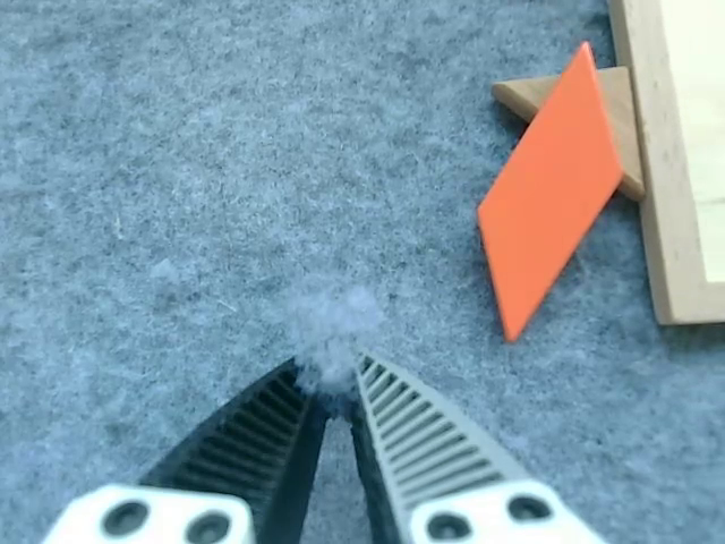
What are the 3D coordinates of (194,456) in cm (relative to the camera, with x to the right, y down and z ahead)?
(-2.8, 3.1, 8.5)

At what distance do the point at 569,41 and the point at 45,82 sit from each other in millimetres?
145

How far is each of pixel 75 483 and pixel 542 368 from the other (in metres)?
0.120

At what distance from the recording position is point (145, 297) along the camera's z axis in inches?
5.31

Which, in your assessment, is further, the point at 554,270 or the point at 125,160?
the point at 125,160

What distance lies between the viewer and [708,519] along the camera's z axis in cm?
11.8

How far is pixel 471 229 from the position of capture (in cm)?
13.1

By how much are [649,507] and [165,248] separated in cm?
13.5

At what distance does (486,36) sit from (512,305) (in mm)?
73

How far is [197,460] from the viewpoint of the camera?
8.5 cm

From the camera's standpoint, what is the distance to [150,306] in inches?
5.30

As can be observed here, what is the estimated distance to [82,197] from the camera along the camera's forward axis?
0.140 metres

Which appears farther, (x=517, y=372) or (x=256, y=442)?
(x=517, y=372)

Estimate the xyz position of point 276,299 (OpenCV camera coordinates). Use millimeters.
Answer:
(-22, 7, 132)

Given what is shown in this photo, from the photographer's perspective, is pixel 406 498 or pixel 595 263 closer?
pixel 406 498

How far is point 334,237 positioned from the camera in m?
0.133

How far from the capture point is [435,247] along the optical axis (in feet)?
0.429

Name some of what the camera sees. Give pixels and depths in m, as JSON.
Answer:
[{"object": "plain wood-coloured triangle", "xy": [532, 96], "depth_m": 0.127}, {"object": "orange parallelogram", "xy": [551, 192], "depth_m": 0.116}]
